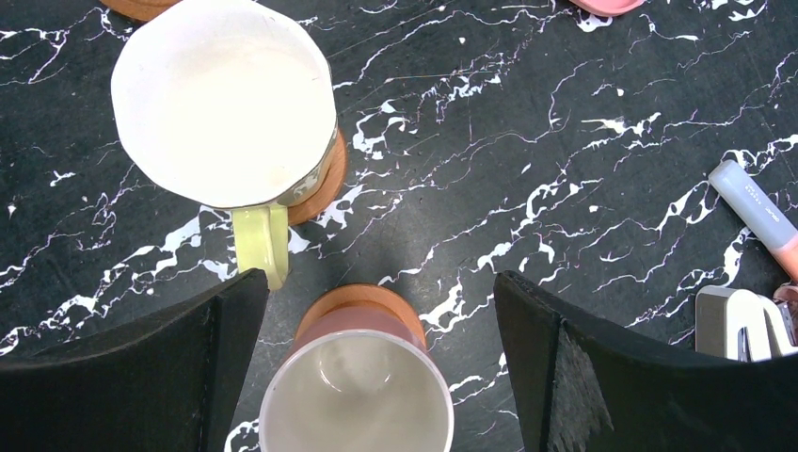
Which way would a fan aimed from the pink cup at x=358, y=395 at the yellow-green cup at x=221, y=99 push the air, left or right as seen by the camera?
Left

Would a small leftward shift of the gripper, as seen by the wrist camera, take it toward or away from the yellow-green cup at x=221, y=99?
Toward

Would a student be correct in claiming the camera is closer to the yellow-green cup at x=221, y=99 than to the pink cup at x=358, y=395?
Yes

